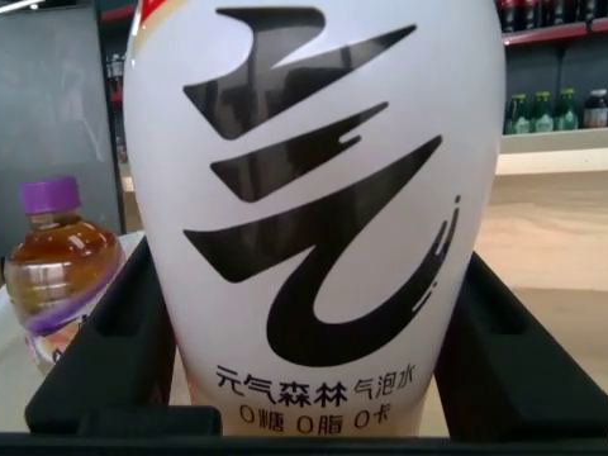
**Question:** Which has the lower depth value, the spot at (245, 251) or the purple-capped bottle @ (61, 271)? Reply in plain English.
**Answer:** Measured from the camera, the closer of the spot at (245, 251) and the purple-capped bottle @ (61, 271) is the spot at (245, 251).

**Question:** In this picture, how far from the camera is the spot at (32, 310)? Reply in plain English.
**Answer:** The spot at (32, 310) lies at roughly 20.3 cm from the camera.

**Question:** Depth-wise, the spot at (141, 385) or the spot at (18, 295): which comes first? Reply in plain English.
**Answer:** Looking at the spot at (141, 385) and the spot at (18, 295), the camera sits closer to the spot at (141, 385).

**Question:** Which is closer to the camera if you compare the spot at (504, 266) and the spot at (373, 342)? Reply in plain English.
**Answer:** Between the spot at (504, 266) and the spot at (373, 342), the one that comes first in depth is the spot at (373, 342).

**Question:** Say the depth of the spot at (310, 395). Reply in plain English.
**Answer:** From where the picture was taken, the spot at (310, 395) is about 7.8 cm away.

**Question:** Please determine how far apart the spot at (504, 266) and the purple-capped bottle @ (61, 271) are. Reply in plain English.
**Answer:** The direct distance between the spot at (504, 266) and the purple-capped bottle @ (61, 271) works out to 47.4 cm.

